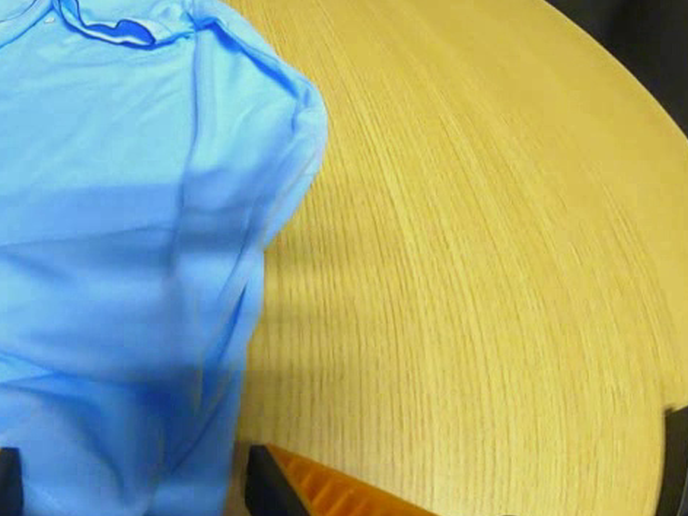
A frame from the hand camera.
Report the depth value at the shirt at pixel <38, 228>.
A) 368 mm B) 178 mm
B) 178 mm
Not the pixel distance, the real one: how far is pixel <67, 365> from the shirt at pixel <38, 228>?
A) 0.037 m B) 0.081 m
B) 0.081 m
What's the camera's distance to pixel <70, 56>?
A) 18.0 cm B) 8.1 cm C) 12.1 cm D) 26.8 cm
D) 26.8 cm
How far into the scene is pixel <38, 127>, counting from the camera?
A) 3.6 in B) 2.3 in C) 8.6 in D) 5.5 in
C) 8.6 in
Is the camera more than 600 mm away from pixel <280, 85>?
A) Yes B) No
B) No
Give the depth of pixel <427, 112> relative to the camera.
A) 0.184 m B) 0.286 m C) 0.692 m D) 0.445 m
B) 0.286 m
